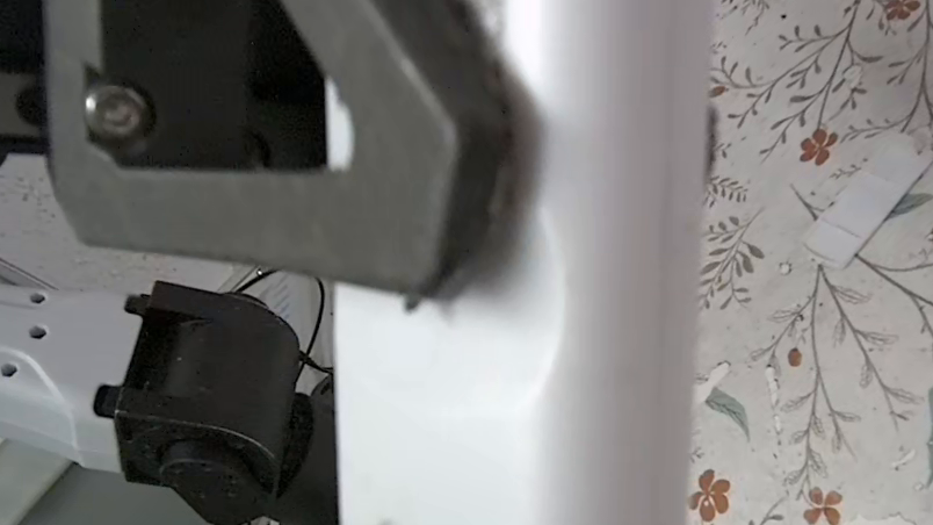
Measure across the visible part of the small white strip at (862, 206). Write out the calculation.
Physical size: about 5.8 cm
Edge pixels: (821, 255), (914, 146)
Apparent size = sqrt((914 - 821)^2 + (255 - 146)^2) = 143 px
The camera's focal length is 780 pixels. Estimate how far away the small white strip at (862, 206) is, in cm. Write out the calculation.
Distance from the camera = focal length * physical size / apparent size = 780 * 5.8 / 143 = 31.6 cm
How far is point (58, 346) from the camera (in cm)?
32.7
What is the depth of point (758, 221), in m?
0.367
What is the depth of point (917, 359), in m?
0.292
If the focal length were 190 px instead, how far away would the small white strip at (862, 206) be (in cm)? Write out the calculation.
Distance from the camera = focal length * physical size / apparent size = 190 * 5.8 / 143 = 7.7 cm
